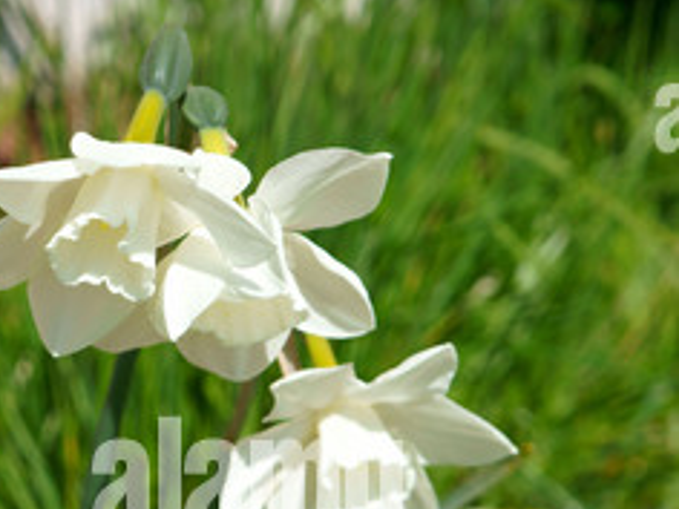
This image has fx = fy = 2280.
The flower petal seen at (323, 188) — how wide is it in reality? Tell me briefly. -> It's about 1.4 centimeters across.
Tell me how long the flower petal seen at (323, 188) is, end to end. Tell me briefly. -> Maybe 2.4 centimeters.
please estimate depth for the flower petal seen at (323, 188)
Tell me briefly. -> 41.1 centimeters, roughly.
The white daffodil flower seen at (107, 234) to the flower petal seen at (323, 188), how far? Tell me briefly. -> Roughly 4.0 centimeters.
